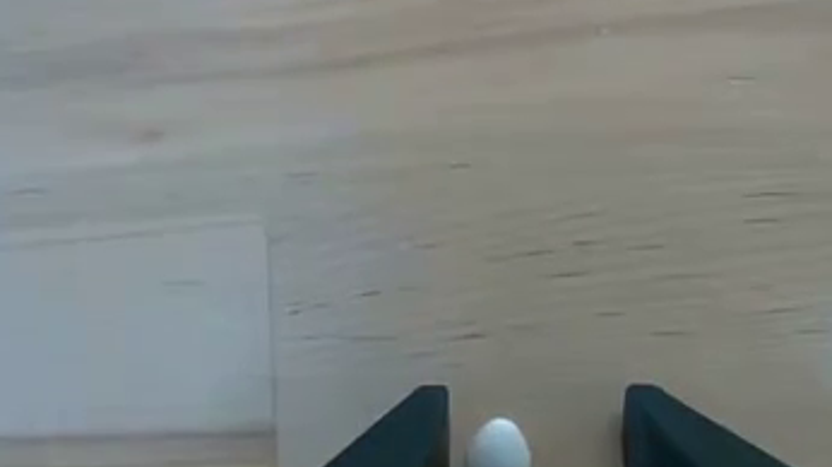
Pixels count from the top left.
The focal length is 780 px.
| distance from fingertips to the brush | 1cm |
